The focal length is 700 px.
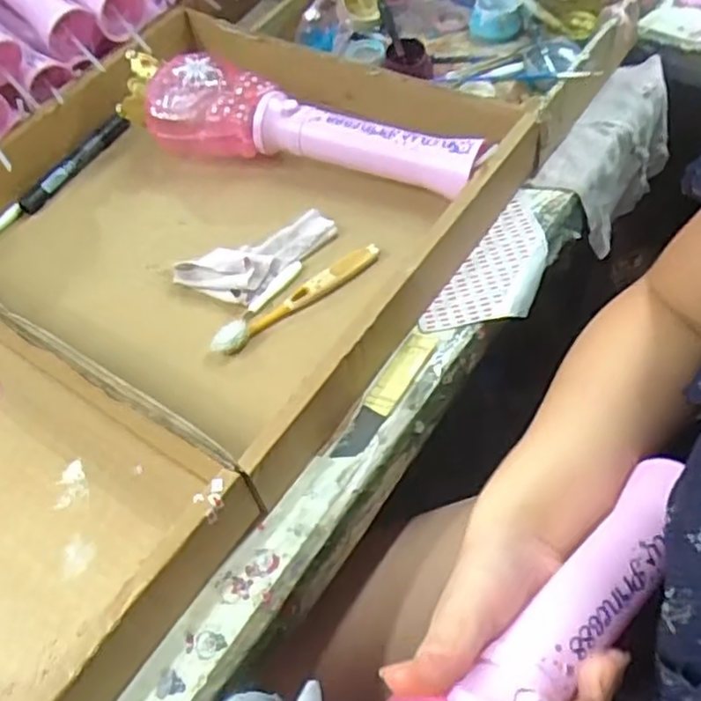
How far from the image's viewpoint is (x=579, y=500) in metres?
0.365

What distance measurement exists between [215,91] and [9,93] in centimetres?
18.0

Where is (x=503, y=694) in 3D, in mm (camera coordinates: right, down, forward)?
(61, 136, 277)

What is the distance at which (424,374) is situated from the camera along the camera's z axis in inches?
18.22

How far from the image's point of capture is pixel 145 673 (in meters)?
0.378

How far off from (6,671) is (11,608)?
0.114 feet

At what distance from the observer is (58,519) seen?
429 millimetres

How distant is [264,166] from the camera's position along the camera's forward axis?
58.1 cm

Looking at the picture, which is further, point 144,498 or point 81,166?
point 81,166

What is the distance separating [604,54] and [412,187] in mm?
216

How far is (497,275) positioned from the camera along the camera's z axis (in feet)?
1.678

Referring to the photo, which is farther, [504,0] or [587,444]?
[504,0]

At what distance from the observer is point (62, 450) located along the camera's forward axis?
1.500 feet

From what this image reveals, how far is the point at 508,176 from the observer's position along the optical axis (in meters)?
0.513

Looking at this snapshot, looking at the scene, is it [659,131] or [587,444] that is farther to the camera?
[659,131]

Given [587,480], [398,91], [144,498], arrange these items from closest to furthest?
[587,480]
[144,498]
[398,91]

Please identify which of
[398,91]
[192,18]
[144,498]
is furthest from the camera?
[192,18]

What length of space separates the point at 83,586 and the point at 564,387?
297 mm

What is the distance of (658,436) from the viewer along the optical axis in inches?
15.09

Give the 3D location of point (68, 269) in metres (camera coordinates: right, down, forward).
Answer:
(-0.222, -0.064, 0.549)

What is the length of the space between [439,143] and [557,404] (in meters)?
0.229

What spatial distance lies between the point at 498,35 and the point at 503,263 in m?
0.270

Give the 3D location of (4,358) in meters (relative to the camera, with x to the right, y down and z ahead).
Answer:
(-0.248, 0.006, 0.503)
